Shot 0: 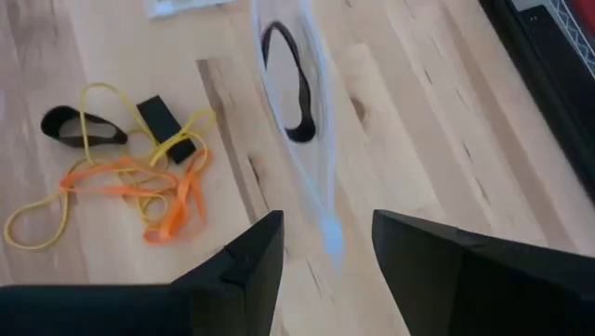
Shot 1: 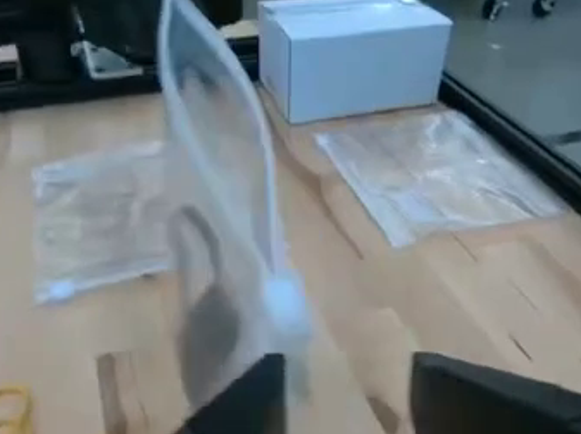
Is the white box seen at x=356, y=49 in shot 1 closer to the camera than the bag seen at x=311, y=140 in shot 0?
nope
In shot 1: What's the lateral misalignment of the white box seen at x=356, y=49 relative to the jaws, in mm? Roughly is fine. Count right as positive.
43
